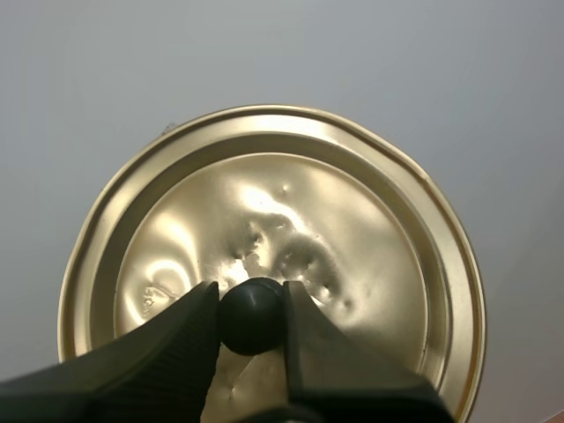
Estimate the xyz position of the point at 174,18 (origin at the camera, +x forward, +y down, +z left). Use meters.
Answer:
(0.358, -0.203, 0.120)

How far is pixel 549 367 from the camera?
0.473m

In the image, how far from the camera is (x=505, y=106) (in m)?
0.360

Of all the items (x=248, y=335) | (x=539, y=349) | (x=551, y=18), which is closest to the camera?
(x=248, y=335)

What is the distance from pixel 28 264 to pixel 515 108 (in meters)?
0.568

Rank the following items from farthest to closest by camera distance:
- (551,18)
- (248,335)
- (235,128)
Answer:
(551,18) > (235,128) > (248,335)

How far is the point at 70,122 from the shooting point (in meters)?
0.364

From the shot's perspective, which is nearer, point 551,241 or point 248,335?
point 248,335

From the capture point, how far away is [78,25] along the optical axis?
35.8 centimetres

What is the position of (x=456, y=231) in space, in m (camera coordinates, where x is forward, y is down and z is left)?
(0.128, 0.008, -0.063)

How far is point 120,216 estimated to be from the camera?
14.4 centimetres

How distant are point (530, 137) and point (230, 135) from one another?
1.192ft

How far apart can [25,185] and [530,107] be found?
0.552 metres

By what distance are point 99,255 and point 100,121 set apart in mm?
279

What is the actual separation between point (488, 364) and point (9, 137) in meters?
0.637

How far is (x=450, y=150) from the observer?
366 millimetres

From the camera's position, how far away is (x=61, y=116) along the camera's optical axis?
363 millimetres

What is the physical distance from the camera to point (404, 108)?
366 mm

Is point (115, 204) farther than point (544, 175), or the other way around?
point (544, 175)

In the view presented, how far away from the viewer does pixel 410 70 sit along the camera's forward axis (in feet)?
1.186

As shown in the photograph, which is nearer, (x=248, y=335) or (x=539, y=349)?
(x=248, y=335)

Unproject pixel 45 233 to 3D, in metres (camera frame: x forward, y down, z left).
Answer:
(0.383, 0.026, 0.274)

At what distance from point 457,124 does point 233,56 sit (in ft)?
0.817
